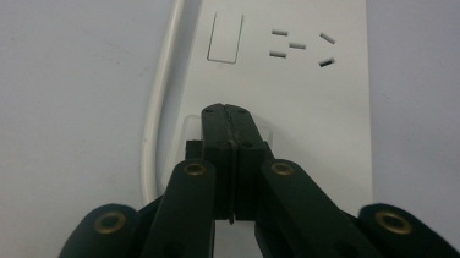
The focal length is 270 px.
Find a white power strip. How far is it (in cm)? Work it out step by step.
Location: (279, 62)
Edges: (188, 63), (368, 91)
Size in pixels = sqrt((368 - 188)**2 + (91 - 63)**2) = 182 px
Physical size ~ 8.3 cm
Distance from the camera = focal length * physical size / size in pixels = 270 * 8.3 / 182 = 12.3 cm
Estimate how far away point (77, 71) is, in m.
0.16
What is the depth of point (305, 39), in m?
0.13
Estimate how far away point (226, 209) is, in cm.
7.3
